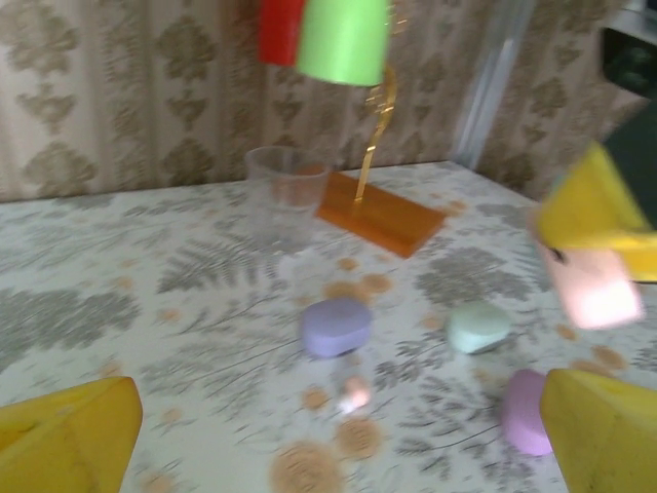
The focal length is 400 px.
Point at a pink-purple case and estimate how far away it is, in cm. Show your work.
Location: (526, 410)
Edges: (520, 370), (528, 454)
Apparent size = √((528 - 520)² + (454 - 370)²) = 84 px
Physical size ≈ 5.5 cm
Distance = focal length · physical size / apparent size = 400 · 5.5 / 84 = 26.2 cm
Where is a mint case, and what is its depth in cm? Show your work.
Location: (478, 327)
Edges: (468, 303), (487, 347)
Apparent size = √((487 - 468)² + (347 - 303)²) = 48 px
Physical size ≈ 4.0 cm
Distance = focal length · physical size / apparent size = 400 · 4.0 / 48 = 33.3 cm
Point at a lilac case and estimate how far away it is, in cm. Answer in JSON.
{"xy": [336, 327], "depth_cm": 29.6}
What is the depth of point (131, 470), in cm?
21.1
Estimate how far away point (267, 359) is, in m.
0.291
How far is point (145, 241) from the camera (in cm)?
39.4
